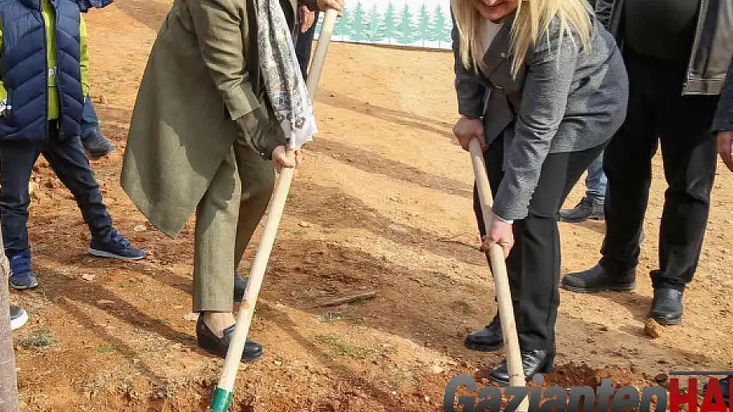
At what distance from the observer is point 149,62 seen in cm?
368

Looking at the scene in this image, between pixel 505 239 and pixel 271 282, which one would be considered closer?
pixel 505 239

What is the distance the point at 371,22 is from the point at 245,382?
293 inches

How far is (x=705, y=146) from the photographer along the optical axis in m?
4.26

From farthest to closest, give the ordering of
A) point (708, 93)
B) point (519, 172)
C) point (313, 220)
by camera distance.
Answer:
point (313, 220), point (708, 93), point (519, 172)

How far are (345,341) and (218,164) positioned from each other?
1005mm

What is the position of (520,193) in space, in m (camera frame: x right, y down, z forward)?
(0.57, -0.05, 3.42)

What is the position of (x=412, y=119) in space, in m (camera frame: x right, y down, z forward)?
(0.42, -0.79, 8.39)

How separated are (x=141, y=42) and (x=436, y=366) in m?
7.14

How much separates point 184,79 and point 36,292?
147 centimetres

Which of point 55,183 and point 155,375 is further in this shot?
point 55,183

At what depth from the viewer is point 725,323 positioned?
15.2ft

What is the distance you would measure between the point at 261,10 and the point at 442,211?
9.09 ft

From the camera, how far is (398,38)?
35.3 ft

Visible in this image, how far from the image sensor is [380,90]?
9269 millimetres

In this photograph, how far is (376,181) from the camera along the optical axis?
642 cm

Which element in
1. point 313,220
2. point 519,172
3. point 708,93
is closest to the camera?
point 519,172

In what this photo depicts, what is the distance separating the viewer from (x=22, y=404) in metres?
3.54

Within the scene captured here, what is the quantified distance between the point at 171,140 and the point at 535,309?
1598mm

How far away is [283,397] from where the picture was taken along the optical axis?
3711mm

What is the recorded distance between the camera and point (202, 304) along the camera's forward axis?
385 centimetres

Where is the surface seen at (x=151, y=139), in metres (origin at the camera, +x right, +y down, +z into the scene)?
(-0.85, -0.26, 3.69)

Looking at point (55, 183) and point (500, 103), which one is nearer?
point (500, 103)
